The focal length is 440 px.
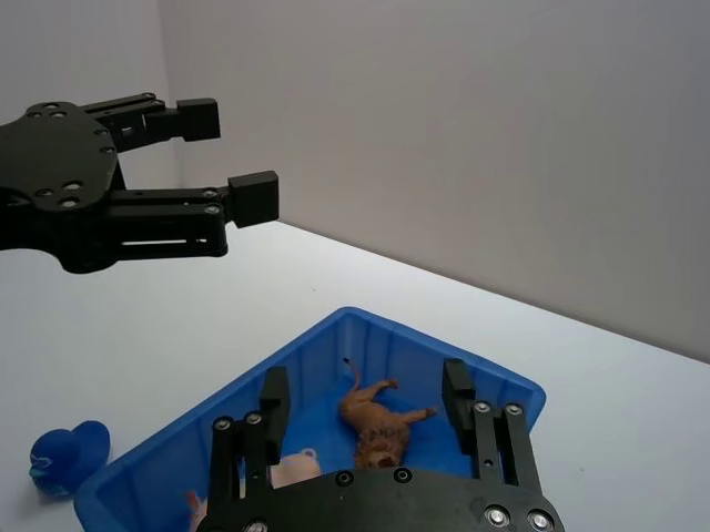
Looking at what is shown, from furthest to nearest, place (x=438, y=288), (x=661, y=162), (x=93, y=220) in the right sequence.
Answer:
(x=438, y=288) → (x=661, y=162) → (x=93, y=220)

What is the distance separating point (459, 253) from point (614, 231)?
181 millimetres

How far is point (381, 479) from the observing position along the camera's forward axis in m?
0.110

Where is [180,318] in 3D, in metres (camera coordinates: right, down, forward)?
(-0.194, 0.059, 0.490)

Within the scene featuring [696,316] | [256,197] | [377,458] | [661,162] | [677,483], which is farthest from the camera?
[696,316]

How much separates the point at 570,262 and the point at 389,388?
0.896 ft

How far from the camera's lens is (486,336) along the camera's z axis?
1.570 ft

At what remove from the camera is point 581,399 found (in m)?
0.397

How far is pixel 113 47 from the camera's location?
0.674 meters

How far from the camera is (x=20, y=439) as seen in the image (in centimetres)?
34.1

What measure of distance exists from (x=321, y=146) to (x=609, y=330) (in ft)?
1.468

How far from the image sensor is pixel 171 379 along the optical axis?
0.407 metres

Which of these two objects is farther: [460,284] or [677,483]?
[460,284]

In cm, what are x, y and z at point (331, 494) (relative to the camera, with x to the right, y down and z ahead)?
(-0.5, 5.6, 10.7)

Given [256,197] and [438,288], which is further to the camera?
[438,288]

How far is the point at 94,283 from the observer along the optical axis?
542 mm

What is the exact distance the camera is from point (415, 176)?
0.574 meters

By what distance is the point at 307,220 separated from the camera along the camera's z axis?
71.2 cm

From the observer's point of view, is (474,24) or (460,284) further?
(460,284)

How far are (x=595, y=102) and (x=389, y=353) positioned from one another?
0.319 m

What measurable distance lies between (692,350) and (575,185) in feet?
0.699

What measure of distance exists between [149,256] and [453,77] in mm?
450

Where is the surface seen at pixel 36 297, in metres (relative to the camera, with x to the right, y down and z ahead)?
(-0.376, 0.037, 0.514)
